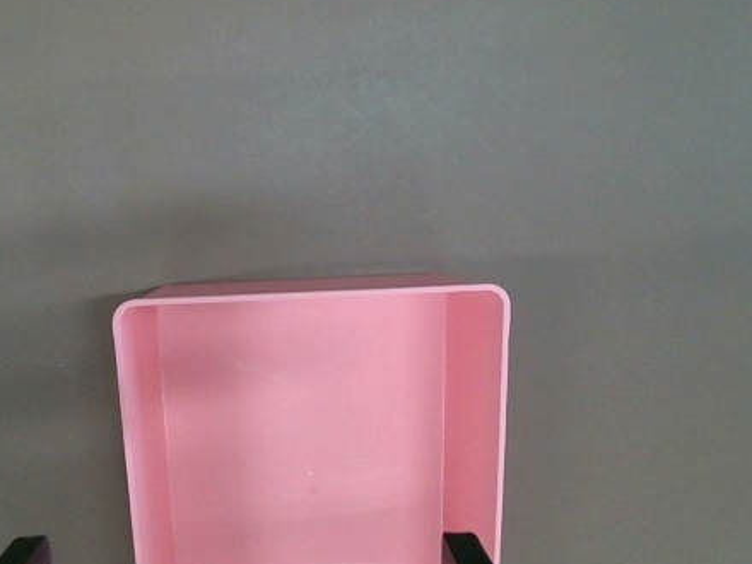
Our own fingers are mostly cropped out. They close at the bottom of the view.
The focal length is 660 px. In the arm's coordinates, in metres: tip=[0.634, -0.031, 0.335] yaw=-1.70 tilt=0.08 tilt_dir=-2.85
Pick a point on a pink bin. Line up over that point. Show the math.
Pink bin: at (315, 421)
Where the gripper would land: (256, 300)
Error right in the picture: about 0.044 m
Error up in the picture: about -0.097 m
Picture right, in the arm's axes = (cos(yaw), sin(yaw)) = (cos(-1.70), sin(-1.70)) = (-0.129, -0.992)
Picture up, in the arm's axes = (-sin(yaw), cos(yaw)) = (0.992, -0.129)
Move = error right * picture right + error up * picture up = 0.044 * (-0.129, -0.992) + (-0.097) * (0.992, -0.129) = (-0.102, -0.031) m
Target = tip + move = (0.634, -0.031) + (-0.102, -0.031) = (0.532, -0.062) m
Length of the move = sqrt((-0.102)^2 + (-0.031)^2) = 0.107 m
Lined up before the move (within 0.02 m)? 0.107 >= 0.02, so no
